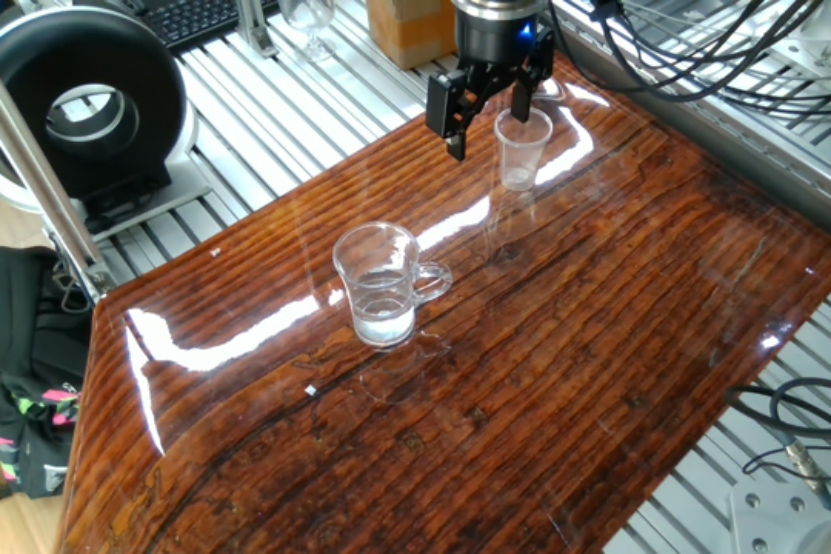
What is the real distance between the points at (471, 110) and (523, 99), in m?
0.09
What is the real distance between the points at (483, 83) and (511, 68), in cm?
3.2
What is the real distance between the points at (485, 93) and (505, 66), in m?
0.03
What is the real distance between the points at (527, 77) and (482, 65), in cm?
6.6
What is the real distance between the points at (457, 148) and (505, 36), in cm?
13.3
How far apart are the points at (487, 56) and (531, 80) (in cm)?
9.1
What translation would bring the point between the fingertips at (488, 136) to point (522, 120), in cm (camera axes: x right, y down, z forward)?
3.6, -1.9, 1.4
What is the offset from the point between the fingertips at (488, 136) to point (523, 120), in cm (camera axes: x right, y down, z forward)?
3.8, -1.9, 1.2
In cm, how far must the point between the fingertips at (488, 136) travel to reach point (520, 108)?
4.6
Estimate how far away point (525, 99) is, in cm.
73.7
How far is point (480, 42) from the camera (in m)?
0.62
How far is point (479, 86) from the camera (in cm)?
66.6
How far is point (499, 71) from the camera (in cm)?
67.1
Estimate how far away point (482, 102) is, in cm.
67.4
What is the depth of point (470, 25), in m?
0.61
